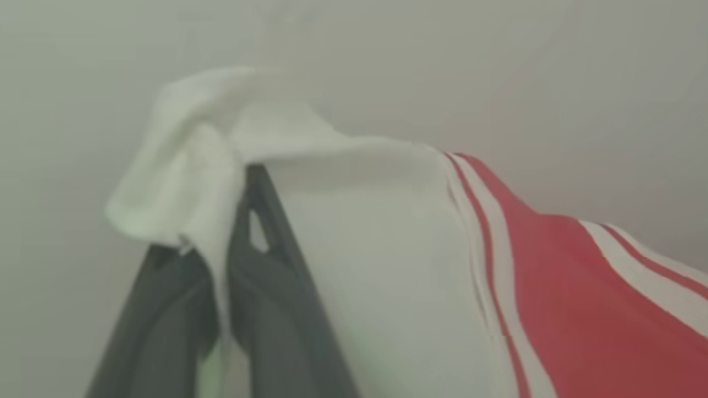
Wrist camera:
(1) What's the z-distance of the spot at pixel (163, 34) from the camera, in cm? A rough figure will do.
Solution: About 26 cm.
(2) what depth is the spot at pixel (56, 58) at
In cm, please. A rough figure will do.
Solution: I'd say 25 cm.
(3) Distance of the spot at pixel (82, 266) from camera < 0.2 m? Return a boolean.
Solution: False
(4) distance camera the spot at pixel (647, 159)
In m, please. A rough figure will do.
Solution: 0.35 m from the camera.
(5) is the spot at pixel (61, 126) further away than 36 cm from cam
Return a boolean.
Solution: False
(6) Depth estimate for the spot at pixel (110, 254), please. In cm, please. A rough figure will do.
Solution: 31 cm or so.
